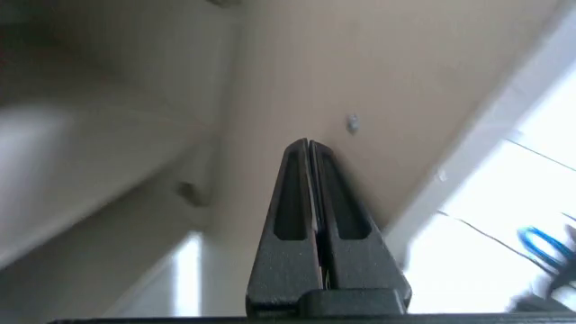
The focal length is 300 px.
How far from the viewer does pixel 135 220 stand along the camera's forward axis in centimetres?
64.7

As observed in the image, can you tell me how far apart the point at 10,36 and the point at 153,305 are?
62.1 cm

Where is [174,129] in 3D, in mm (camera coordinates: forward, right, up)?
(495, -192, 60)

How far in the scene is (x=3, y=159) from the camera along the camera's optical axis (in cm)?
35.2

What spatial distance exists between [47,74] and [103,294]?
0.406m

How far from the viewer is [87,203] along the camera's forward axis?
1.110 feet

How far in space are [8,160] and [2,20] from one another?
0.400 m

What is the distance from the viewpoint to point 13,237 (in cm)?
28.4

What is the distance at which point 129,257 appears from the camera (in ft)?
1.915

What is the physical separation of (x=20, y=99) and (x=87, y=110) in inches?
3.65

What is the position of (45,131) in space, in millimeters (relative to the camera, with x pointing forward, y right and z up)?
(410, -344, 46)

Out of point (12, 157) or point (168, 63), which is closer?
point (12, 157)

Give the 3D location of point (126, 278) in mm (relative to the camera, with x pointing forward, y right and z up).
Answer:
(554, -309, -219)

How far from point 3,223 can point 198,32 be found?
325 mm

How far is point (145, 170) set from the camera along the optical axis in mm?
404

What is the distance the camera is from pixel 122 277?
55.3 cm

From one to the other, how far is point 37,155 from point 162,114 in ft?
0.623

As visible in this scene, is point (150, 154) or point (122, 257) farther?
point (122, 257)

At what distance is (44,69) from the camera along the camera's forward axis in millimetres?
518

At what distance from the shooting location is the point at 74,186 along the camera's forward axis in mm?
351
